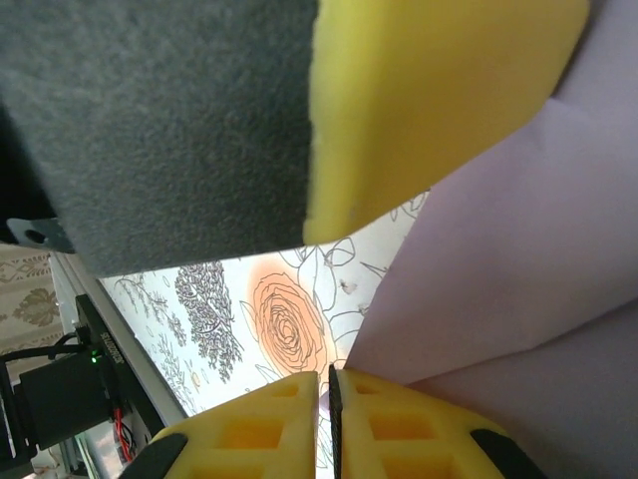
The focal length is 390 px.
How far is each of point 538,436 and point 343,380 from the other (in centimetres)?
3.8

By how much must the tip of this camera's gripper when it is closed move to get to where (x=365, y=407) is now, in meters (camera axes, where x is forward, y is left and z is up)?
(-0.023, -0.007, 0.005)

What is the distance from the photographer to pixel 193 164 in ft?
0.13

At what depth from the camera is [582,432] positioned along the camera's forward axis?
6.5 cm

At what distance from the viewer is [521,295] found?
0.07 m

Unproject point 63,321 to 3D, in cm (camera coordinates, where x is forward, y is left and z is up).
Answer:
(55.3, 37.2, -11.9)

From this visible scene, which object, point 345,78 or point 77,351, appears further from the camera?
point 77,351

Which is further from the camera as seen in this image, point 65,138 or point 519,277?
point 519,277

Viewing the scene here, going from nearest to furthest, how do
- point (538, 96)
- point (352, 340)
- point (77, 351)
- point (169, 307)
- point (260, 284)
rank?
point (538, 96)
point (352, 340)
point (260, 284)
point (169, 307)
point (77, 351)

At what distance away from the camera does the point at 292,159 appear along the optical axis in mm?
38

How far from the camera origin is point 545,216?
2.38 inches

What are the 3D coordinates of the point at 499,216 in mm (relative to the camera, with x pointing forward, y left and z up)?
(66, -30, 4)

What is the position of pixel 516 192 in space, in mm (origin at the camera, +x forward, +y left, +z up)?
(63, -32, 8)

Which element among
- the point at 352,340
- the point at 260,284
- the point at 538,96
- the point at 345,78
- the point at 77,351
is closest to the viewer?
the point at 345,78

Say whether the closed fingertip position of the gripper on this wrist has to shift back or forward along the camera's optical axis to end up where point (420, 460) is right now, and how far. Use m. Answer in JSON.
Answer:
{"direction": "back", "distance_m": 0.036}

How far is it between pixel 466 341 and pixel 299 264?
0.05 metres

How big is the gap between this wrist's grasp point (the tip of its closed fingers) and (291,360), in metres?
0.03

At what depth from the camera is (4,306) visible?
54.1 cm

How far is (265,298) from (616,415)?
0.10 meters

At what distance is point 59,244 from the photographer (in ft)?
0.19

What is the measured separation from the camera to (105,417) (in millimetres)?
320

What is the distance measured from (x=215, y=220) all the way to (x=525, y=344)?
5.9 cm

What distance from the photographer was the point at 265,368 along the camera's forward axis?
0.14m

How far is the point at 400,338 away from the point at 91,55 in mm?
79

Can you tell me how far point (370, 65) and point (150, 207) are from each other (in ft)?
0.09

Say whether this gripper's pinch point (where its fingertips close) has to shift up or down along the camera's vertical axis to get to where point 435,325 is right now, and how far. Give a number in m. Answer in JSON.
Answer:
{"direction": "up", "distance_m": 0.017}
